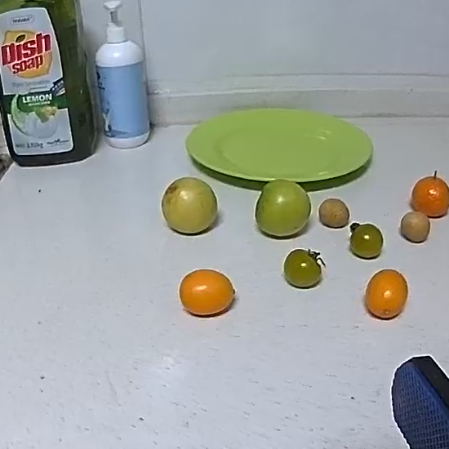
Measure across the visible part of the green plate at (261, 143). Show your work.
True span ≈ 22.3 cm
Edges: (186, 143), (371, 147)
Span in pixels = sqrt((371 - 186)^2 + (147 - 143)^2) = 185 px
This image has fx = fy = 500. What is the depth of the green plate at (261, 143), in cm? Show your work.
Distance = focal length * true span / span in pixels = 500 * 22.3 / 185 = 60.3 cm
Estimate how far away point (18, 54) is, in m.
0.54
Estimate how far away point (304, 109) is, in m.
0.70
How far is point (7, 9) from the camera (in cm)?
51.7
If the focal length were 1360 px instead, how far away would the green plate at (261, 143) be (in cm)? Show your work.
Distance = focal length * true span / span in pixels = 1360 * 22.3 / 185 = 163.9 cm
